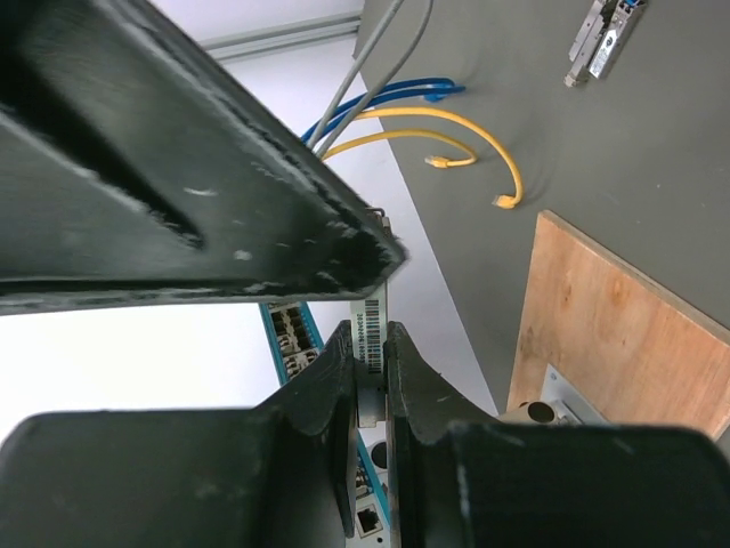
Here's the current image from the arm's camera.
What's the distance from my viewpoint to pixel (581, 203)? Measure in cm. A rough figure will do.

40

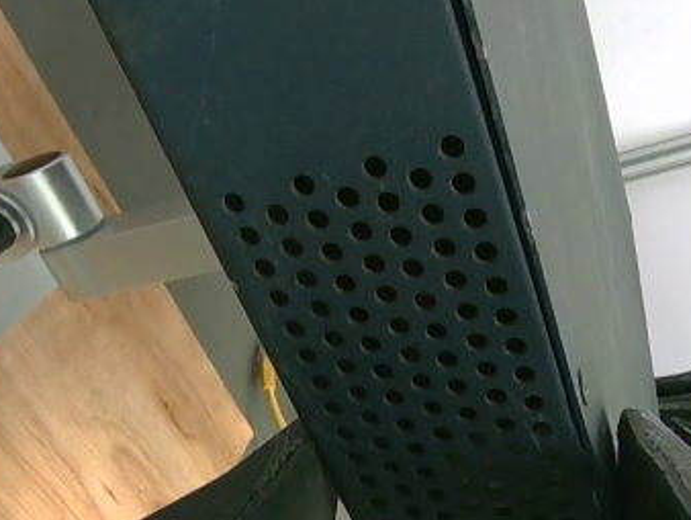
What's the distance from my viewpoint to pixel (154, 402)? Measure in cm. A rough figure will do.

50

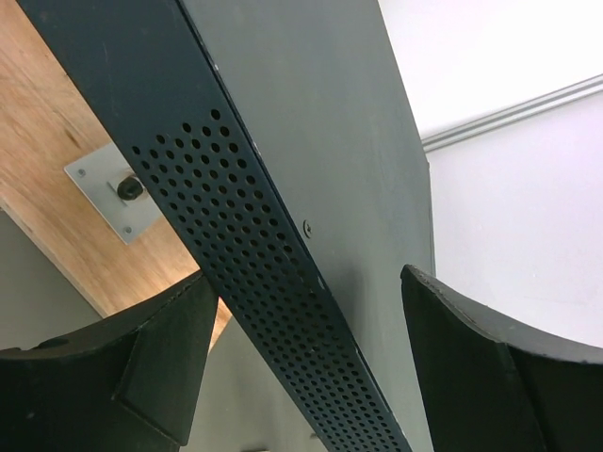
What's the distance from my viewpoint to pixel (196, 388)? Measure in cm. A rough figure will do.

12

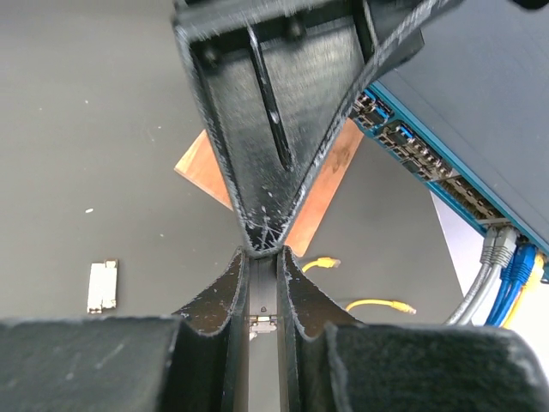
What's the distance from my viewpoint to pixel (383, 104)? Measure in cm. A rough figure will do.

23

